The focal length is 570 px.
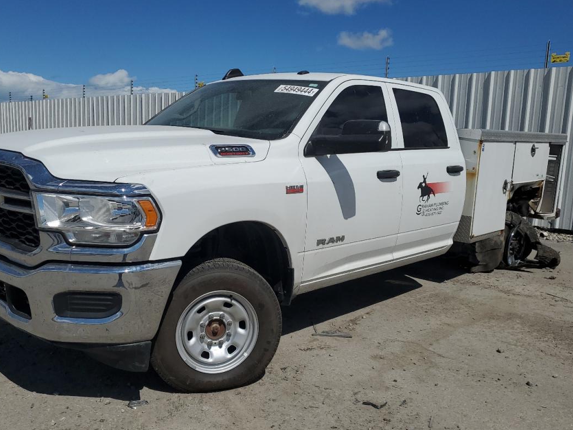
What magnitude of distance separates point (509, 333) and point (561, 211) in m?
5.78

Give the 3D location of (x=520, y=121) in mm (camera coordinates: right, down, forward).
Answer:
(4138, -1654, 10220)

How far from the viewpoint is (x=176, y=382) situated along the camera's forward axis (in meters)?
3.40

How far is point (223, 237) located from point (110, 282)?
1.03 m

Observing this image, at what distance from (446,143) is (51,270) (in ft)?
12.6

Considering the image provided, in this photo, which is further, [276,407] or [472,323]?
[472,323]

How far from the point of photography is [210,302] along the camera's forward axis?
11.2 ft

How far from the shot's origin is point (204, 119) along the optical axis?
466 centimetres

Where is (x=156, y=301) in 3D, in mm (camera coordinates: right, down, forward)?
(-714, 478, 3090)

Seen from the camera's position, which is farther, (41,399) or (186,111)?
(186,111)

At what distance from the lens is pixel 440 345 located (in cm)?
463

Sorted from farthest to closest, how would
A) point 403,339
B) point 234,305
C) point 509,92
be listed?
point 509,92 → point 403,339 → point 234,305

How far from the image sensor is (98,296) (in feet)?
9.92

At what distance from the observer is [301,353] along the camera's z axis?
431 cm

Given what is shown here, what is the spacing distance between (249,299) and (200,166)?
872mm

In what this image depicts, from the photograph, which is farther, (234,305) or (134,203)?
(234,305)

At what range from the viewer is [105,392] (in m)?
3.49

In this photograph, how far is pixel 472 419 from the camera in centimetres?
342

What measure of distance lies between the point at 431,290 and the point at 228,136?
3342 mm

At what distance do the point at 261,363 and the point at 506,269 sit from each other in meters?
4.87

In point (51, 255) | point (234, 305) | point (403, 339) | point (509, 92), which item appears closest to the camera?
point (51, 255)

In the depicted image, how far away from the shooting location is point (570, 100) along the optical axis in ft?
31.9

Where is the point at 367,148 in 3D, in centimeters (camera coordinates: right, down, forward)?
(60, -49, 427)
